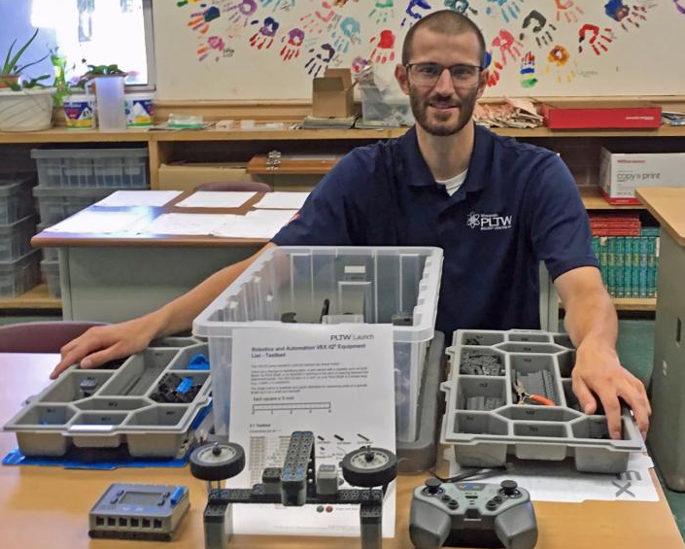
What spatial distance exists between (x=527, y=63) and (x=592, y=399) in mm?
3148

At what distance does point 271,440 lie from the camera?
115cm

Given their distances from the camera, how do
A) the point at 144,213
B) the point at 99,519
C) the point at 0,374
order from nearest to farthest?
1. the point at 99,519
2. the point at 0,374
3. the point at 144,213

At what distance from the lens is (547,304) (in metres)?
2.74

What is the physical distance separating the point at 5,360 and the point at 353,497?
918 millimetres

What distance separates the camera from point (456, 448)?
1.19 meters

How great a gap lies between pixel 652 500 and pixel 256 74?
3461 millimetres

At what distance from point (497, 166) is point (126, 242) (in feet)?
4.36

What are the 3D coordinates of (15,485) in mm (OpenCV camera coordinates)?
(-450, 290, 1203)

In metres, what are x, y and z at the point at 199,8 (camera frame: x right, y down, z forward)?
(-0.68, -1.27, 4.18)

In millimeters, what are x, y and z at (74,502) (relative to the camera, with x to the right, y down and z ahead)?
(-355, 302, 1156)

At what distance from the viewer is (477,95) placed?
188cm

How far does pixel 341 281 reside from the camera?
5.28 feet

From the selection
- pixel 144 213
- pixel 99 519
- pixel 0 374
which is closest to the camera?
pixel 99 519

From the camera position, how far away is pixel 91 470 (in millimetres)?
1234

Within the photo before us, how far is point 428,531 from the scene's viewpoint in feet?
3.35

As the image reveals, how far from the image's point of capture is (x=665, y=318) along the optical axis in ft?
8.82

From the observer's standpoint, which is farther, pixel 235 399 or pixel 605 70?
pixel 605 70

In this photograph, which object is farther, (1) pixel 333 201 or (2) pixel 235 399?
(1) pixel 333 201

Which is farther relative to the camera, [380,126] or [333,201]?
[380,126]

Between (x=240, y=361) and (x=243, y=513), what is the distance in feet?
0.64

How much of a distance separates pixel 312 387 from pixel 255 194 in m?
2.32

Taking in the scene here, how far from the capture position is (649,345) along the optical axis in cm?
371
